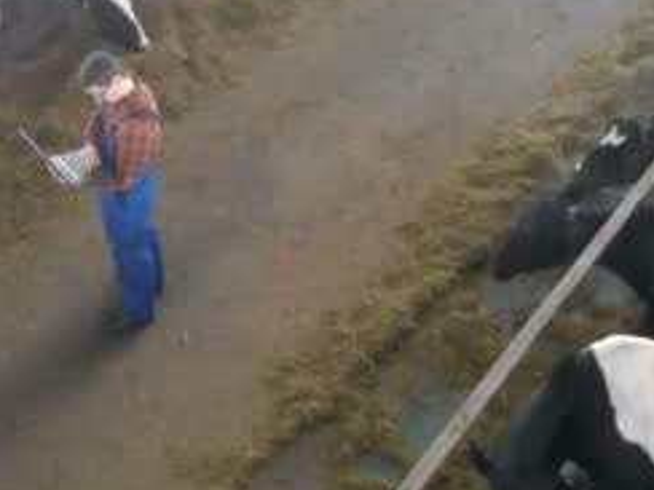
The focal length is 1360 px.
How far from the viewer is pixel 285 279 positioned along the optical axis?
775cm

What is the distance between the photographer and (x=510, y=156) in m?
8.55

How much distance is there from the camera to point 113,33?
9272 millimetres

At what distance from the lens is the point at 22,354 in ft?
23.9

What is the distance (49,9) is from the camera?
953 centimetres

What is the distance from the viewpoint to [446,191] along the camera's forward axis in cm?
833

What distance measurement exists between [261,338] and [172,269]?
76cm

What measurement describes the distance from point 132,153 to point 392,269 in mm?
1964

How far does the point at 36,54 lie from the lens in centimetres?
927

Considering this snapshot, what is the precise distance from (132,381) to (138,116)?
1.52 meters

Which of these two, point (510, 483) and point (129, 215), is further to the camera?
point (129, 215)

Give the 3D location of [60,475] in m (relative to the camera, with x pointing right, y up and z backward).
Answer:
(-1.32, -1.14, -6.67)

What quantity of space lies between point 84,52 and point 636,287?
4322mm

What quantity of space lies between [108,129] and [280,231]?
1.83 meters

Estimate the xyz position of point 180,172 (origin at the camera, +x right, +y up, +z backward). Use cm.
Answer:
(-91, 45, -845)

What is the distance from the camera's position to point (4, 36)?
9.22 metres

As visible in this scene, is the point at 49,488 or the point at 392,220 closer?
the point at 49,488

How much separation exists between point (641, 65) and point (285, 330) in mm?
3484

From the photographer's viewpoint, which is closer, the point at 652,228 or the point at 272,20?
the point at 652,228

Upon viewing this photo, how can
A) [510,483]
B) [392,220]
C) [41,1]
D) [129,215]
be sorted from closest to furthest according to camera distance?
[510,483] < [129,215] < [392,220] < [41,1]

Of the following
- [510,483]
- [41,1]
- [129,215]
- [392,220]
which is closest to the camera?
[510,483]

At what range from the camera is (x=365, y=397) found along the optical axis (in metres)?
7.04

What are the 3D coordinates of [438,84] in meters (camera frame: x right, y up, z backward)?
(0.75, 1.09, -9.26)
